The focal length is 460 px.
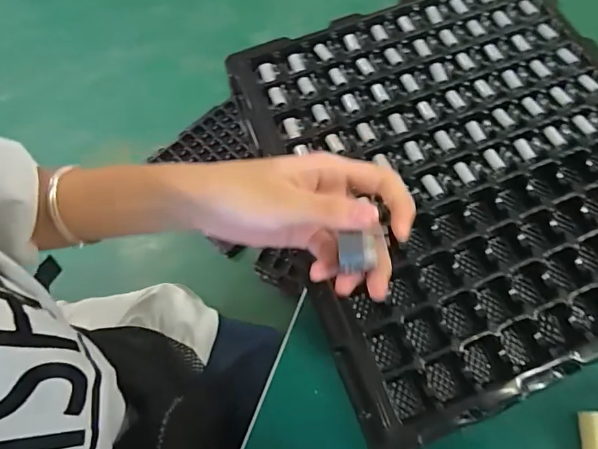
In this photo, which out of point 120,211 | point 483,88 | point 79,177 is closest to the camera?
point 120,211

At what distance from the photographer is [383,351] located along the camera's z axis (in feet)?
1.257

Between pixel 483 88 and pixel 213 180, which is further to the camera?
pixel 483 88

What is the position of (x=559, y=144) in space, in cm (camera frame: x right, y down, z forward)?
(24.7, -7.6, 41.4)

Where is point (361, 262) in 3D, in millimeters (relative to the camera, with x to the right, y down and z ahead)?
(35, 21, 256)

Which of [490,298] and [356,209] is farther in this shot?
[490,298]

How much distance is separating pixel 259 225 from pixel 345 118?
0.220m

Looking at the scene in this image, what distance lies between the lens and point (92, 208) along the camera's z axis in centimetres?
33.4

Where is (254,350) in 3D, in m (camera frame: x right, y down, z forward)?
(-0.045, 0.132, 0.507)

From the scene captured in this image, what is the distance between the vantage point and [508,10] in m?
0.472

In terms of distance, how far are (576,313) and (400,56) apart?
0.297m

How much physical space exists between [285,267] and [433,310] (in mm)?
726

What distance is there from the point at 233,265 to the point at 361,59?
834mm

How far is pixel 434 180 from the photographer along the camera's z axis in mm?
413

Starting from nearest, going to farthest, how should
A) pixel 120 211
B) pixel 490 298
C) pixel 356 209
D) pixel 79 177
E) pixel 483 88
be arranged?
pixel 356 209 < pixel 120 211 < pixel 79 177 < pixel 490 298 < pixel 483 88

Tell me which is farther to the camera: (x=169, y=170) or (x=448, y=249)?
(x=448, y=249)

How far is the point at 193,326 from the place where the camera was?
524mm

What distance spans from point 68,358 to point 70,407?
0.026 meters

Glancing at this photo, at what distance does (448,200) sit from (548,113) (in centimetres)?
14.3

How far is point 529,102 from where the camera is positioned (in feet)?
1.409

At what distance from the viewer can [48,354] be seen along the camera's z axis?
0.897ft

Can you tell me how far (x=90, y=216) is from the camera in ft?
1.116

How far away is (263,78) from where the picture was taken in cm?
48.0
